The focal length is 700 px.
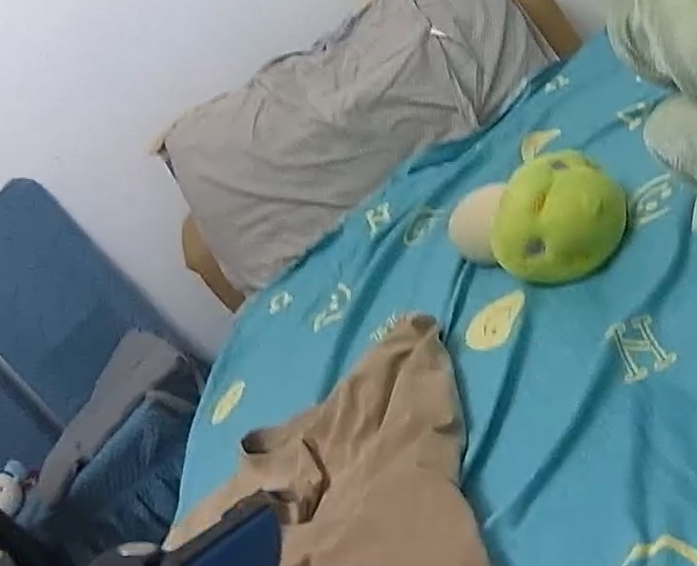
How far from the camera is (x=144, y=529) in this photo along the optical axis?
1.237 meters

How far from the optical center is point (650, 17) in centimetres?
33.4

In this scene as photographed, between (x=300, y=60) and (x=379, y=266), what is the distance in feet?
1.705

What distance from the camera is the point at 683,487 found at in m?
0.345

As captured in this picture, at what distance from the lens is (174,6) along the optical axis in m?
1.288

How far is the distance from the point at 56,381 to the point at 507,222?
1.251m

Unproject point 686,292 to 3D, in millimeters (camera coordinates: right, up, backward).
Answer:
(242, -4, -474)

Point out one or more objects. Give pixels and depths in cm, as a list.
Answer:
- garment [384,513]: 45.0 cm
- grey pillow [346,112]: 113.9 cm
- green plush toy [560,218]: 57.8 cm
- blue chair [10,321]: 148.2 cm

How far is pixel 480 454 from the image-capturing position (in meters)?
0.480

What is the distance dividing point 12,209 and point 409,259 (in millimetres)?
1005

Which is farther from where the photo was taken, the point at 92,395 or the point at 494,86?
the point at 92,395

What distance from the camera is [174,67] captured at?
133.2 cm

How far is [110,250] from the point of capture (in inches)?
58.49

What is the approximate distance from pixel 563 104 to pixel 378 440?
24.34 inches

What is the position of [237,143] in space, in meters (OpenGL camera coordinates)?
(-0.193, 0.237, -1.194)

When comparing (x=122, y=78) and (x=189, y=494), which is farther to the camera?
(x=122, y=78)

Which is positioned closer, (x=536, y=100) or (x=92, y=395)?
(x=536, y=100)

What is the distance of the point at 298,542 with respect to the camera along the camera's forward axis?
48.9cm
